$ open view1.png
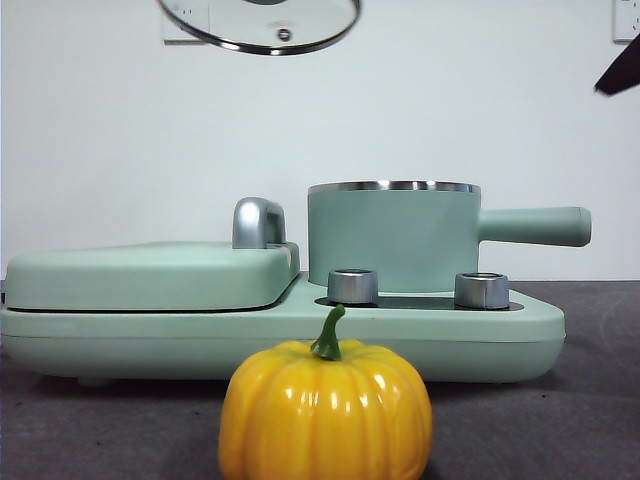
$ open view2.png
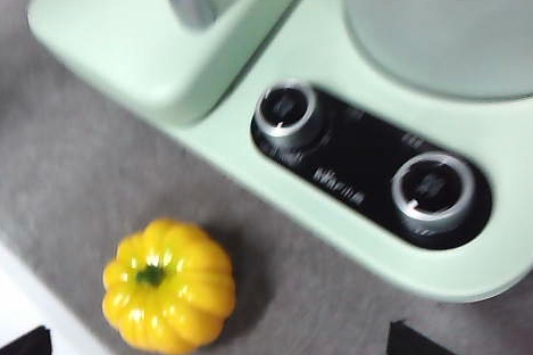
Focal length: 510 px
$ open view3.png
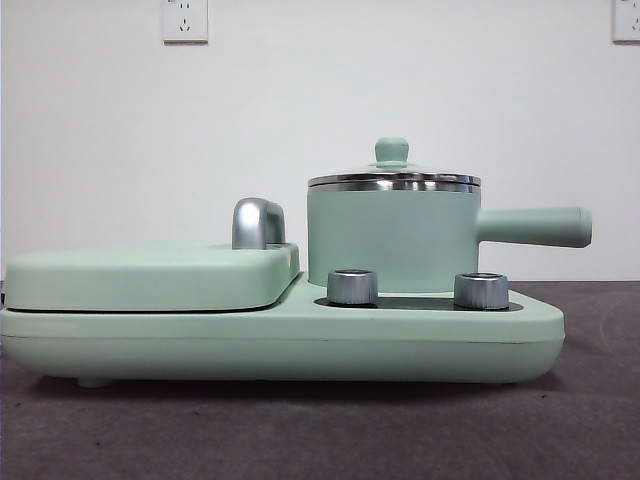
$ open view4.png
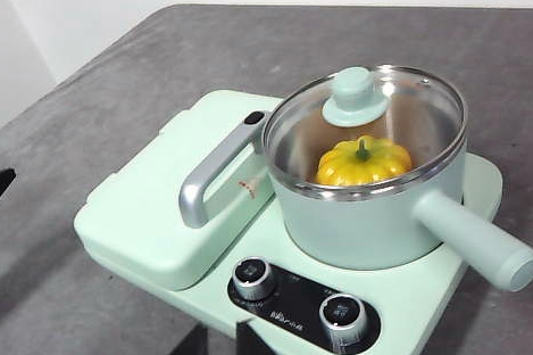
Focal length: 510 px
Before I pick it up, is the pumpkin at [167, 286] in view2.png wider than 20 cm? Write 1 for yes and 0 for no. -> 0
